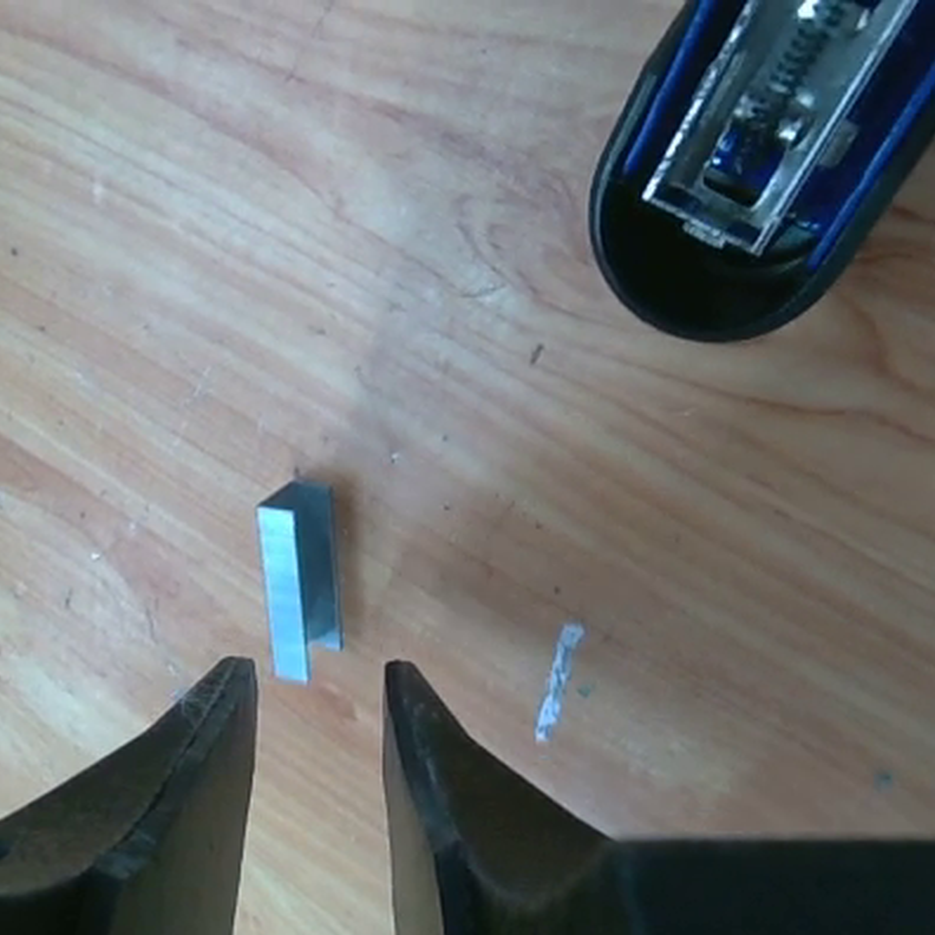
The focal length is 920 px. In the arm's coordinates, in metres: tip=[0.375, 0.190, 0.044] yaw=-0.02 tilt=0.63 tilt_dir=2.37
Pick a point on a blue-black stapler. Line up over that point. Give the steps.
Blue-black stapler: at (775, 123)
Going straight down, the gripper lands at: (387, 611)
Gap right in the picture ≈ 0.053 m
Gap up in the picture ≈ 0.083 m
Picture right, in the arm's axes = (cos(yaw), sin(yaw)) = (cos(-0.02), sin(-0.02)) = (1.000, -0.020)
Picture up, in the arm's axes = (-sin(yaw), cos(yaw)) = (0.020, 1.000)
Move = gap right · picture right + gap up · picture up = 0.053 · (1.000, -0.020) + 0.083 · (0.020, 1.000) = (0.055, 0.082) m
Goal = tip + move = (0.375, 0.190) + (0.055, 0.082) = (0.430, 0.272) m
Length of the move = √(0.055² + 0.082²) = 0.099 m
Lined up before moving (within 0.02 m)? 0.099 ≥ 0.02, so no
